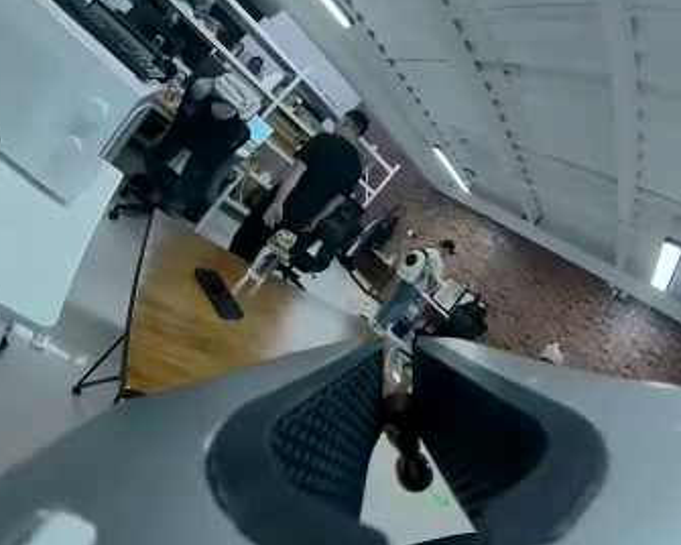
(1) camera to pixel column 391, row 424 distance pls
Solution: 115 millimetres
(2) Which is more close to camera, pixel column 553, row 442 or the spoon at pixel column 397, row 419?
Solution: Pixel column 553, row 442
(3) How much distance separates the camera from pixel column 560, row 426?
Solution: 55 millimetres
(4) Camera distance of pixel column 190, row 436?
Solution: 62 millimetres
